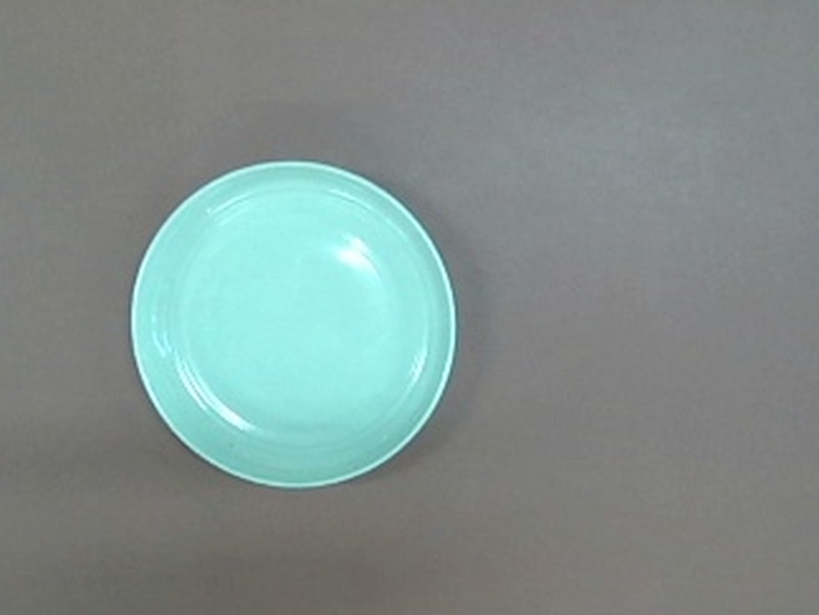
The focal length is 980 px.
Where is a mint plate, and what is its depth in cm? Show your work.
Position in the image: (294, 322)
Opposite edges: (130, 325), (456, 325)
Size in the image = 456 - 130 = 326 px
True size ≈ 20.0 cm
Depth = focal length · true size / size in the image = 980 · 20.0 / 326 = 60.1 cm
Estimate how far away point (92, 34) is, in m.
0.596
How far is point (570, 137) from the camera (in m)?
0.602
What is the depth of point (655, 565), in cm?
64.1
